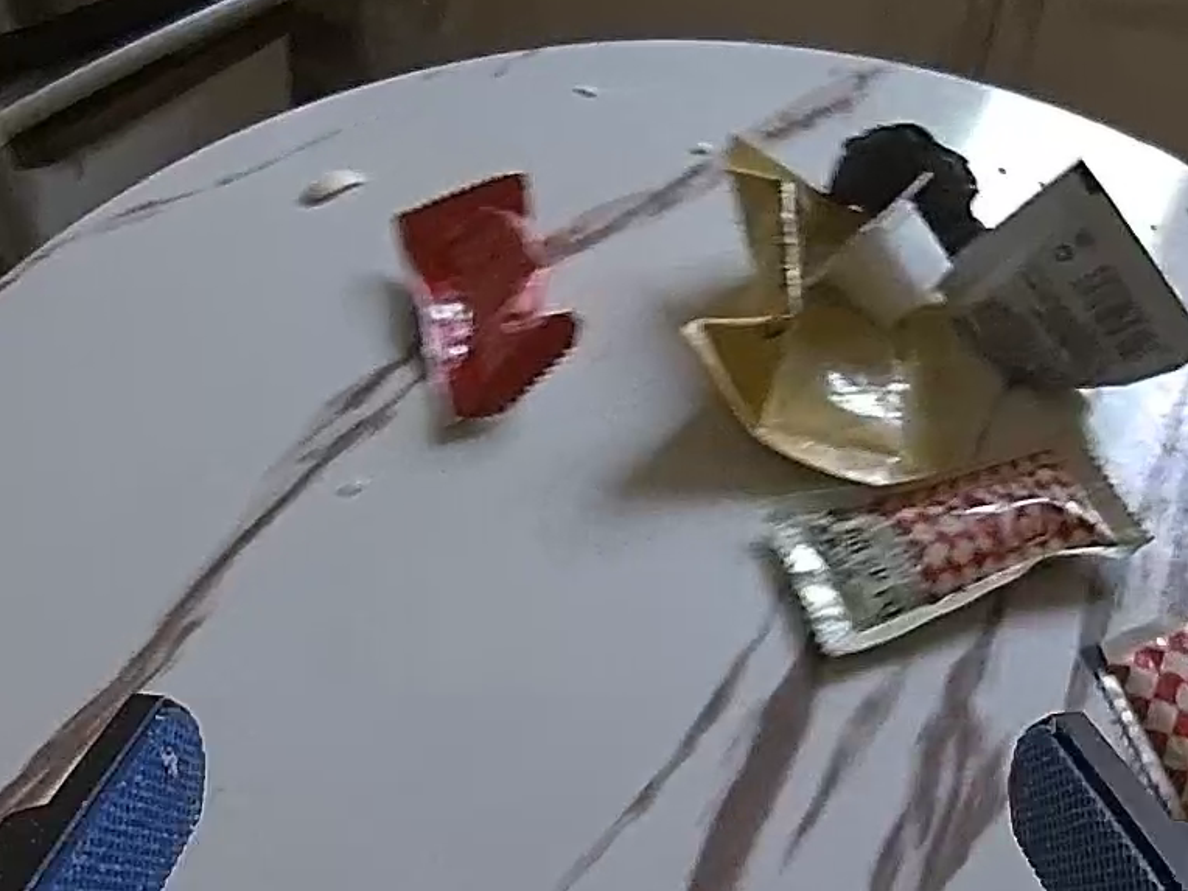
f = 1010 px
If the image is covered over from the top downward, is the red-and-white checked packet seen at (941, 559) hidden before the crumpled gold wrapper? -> No.
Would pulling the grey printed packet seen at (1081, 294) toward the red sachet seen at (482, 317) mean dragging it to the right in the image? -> No.
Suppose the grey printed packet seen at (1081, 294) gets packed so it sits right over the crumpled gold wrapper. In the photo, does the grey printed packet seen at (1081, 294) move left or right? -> Left.
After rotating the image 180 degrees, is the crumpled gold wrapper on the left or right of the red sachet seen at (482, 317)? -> Left.
